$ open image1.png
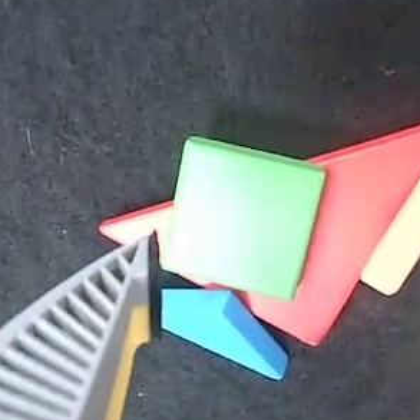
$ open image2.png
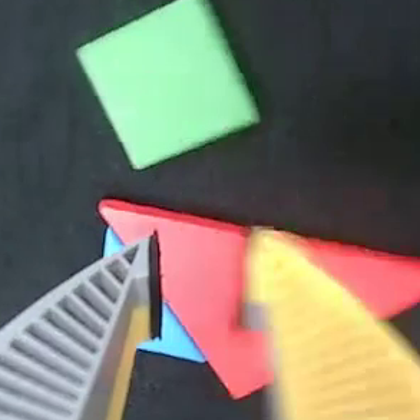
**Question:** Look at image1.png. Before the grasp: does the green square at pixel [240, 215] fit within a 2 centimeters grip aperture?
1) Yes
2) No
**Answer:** 2)

